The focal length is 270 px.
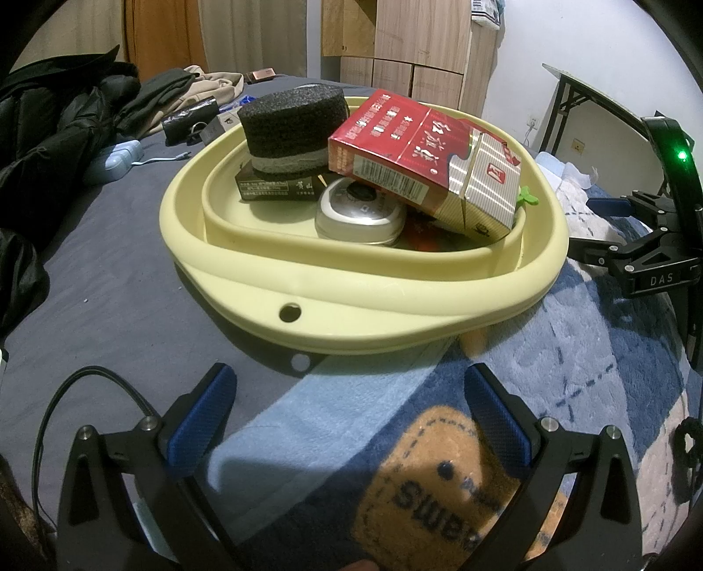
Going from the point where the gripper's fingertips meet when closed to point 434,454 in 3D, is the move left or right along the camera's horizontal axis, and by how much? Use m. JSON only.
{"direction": "right", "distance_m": 0.033}

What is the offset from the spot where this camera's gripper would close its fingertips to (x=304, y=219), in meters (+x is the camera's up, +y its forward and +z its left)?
(0.080, 0.038, 0.029)

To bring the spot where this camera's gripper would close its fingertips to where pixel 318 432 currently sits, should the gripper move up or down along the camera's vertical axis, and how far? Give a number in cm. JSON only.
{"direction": "down", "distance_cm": 2.0}

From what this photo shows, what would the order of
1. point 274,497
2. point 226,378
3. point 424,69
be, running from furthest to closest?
point 424,69, point 226,378, point 274,497

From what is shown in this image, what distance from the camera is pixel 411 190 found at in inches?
4.38

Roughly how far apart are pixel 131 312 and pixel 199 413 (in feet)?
0.322

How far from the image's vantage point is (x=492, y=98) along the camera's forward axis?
4.372ft

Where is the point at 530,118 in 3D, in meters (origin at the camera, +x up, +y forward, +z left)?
(1.162, 1.228, -1.243)

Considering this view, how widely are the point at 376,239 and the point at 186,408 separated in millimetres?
105

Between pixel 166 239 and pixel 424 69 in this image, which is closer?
pixel 166 239

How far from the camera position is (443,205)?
111mm

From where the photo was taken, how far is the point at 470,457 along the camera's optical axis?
0.271 ft

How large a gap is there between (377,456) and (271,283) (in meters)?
0.076

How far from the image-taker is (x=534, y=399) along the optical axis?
0.095 m

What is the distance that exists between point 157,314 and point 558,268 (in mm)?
209

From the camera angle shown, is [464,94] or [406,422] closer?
[406,422]

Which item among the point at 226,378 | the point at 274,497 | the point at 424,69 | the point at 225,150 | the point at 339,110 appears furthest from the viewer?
the point at 424,69

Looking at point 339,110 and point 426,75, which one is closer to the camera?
point 339,110

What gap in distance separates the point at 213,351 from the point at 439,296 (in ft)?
0.329

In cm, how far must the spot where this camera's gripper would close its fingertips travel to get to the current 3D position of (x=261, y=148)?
12.5

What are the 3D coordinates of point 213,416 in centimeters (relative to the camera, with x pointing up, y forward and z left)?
(-4.7, 8.0, 5.0)

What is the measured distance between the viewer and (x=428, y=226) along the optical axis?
0.447ft

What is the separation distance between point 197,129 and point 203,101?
4.9 cm

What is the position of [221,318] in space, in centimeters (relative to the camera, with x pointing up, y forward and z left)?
(-1.5, 12.2, 6.3)

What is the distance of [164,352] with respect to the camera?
108 millimetres

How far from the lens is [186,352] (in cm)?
10.9

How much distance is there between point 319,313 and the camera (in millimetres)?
88
